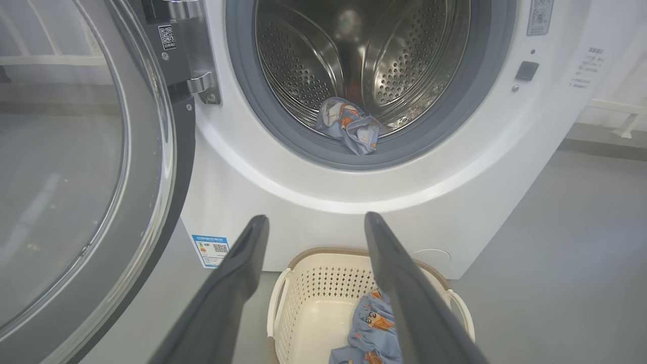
**Question:** Quick one: the surface at (306, 267) nearer the lens than the surface at (529, 75)?
**Answer:** no

**Question:** Is the surface at (533, 157) farther from the camera than the surface at (314, 298)?
**Answer:** no

**Question:** For this image, is the camera closer to the surface at (508, 261) or not, when compared with the surface at (189, 203)?
**Answer:** no

**Question:** Length of the straight line joining the surface at (189, 203) and the surface at (306, 267)?
**Answer:** ~23.1 cm

**Question:** From this vantage point, how far off is the surface at (333, 149)?
**Answer:** ~37.7 cm

